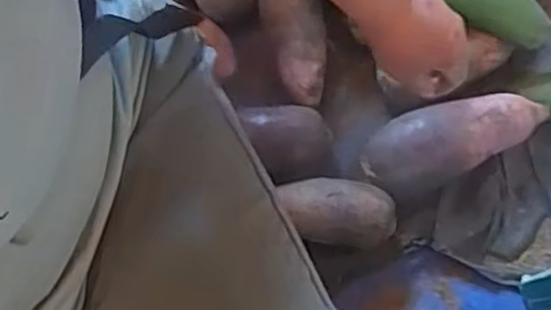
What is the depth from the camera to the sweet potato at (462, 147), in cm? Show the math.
Edges: (369, 180), (527, 98)
Actual size across the view ≈ 20.1 cm
Apparent size = √((527 − 369)² + (180 − 98)²) = 178 px
Focal length ≈ 680 px
Depth = focal length × actual size / apparent size = 680 × 20.1 / 178 = 76.8 cm
